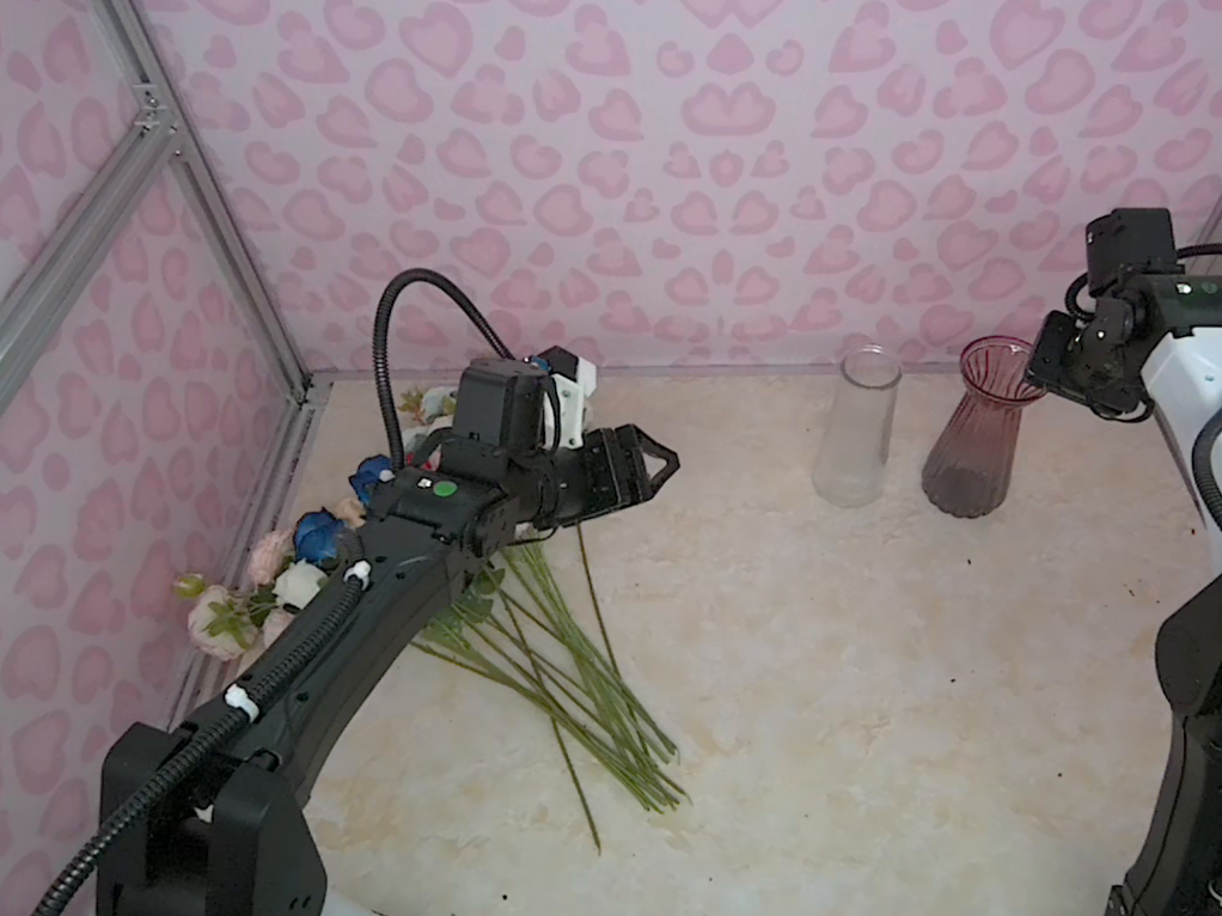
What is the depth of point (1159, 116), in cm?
99.1
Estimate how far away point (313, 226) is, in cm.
108.8
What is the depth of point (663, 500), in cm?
109.7
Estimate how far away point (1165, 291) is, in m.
0.636
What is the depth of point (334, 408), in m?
1.212
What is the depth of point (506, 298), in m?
1.173
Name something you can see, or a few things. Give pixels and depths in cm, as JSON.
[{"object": "pink rose spray stem", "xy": [517, 628], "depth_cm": 96.7}, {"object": "clear glass vase", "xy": [849, 465], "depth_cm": 109.1}, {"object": "pale pink white flower bunch", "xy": [264, 612], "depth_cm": 95.3}]
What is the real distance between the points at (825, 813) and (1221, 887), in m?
0.341
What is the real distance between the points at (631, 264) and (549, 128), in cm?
20.5
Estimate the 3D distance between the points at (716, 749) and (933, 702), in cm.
23.2
